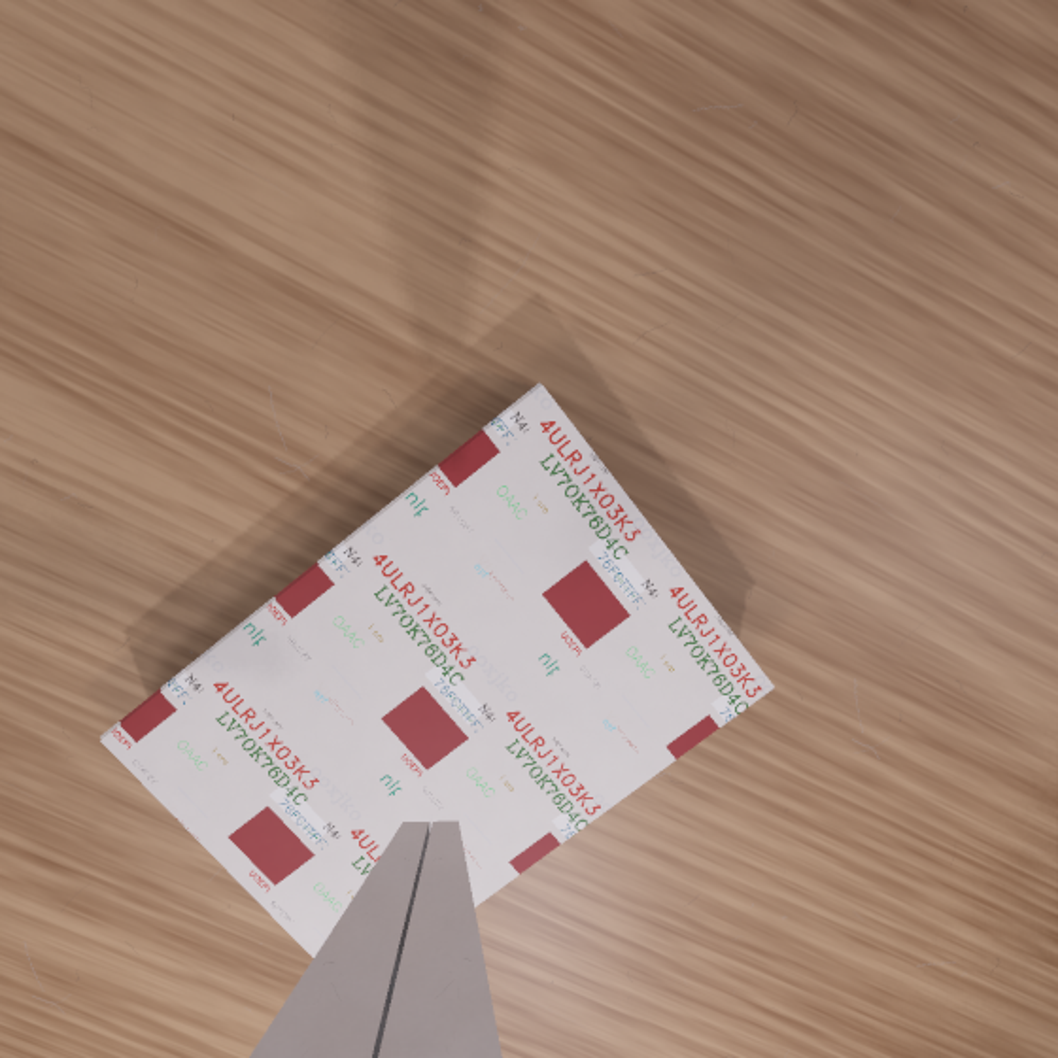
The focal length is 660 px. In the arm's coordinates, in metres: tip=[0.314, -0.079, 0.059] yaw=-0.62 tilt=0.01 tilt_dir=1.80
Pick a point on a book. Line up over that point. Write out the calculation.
Book: pixel (444, 681)
Going straight down, the gripper lands at: (460, 696)
Error right in the picture ≈ -0.005 m
Error up in the picture ≈ 0.005 m
Picture right, in the arm's axes = (cos(yaw), sin(yaw)) = (cos(-0.62), sin(-0.62)) = (0.814, -0.581)
Picture up, in the arm's axes = (-sin(yaw), cos(yaw)) = (0.581, 0.814)
Move = error right * picture right + error up * picture up = -0.005 * (0.814, -0.581) + 0.005 * (0.581, 0.814) = (-0.001, 0.007) m
New position = tip + move = (0.314, -0.079) + (-0.001, 0.007) = (0.313, -0.072) m
Length of the move = sqrt((-0.001)^2 + 0.007^2) = 0.007 m
Lined up already (within 0.02 m)? 0.007 < 0.02, so yes
